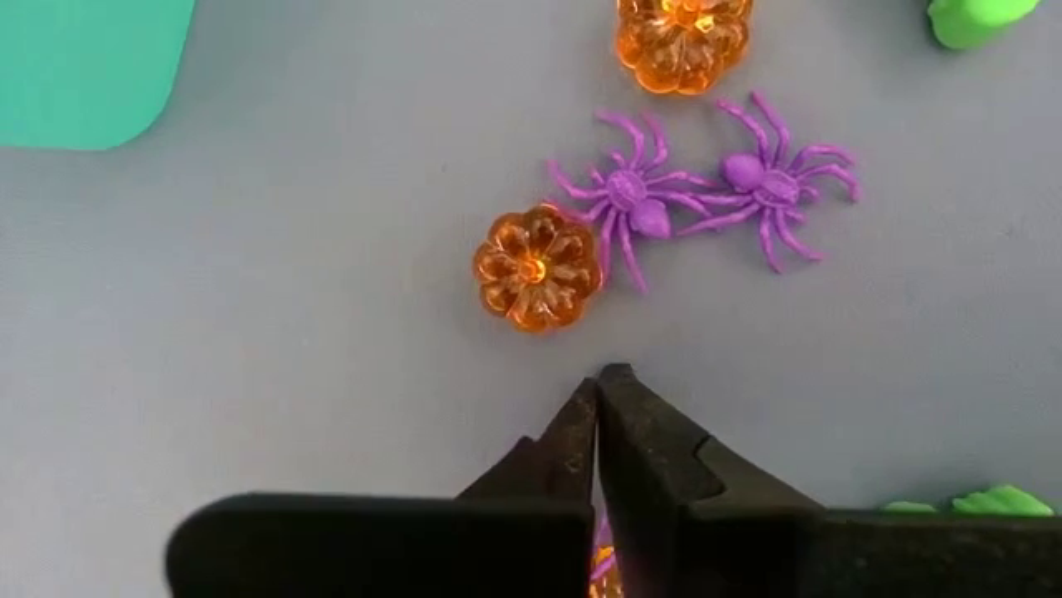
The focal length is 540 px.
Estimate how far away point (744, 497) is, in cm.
5.9
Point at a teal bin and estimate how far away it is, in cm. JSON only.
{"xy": [90, 50], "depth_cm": 8.2}
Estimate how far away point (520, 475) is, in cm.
6.3
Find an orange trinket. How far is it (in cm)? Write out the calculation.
Pixel: (681, 35)
Opposite edges: (616, 47), (745, 47)
Size in pixels = 745 - 616 = 129 px
Real size ≈ 2.0 cm
Distance = focal length × real size / size in pixels = 540 × 2.0 / 129 = 8.4 cm
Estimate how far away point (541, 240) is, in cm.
9.1
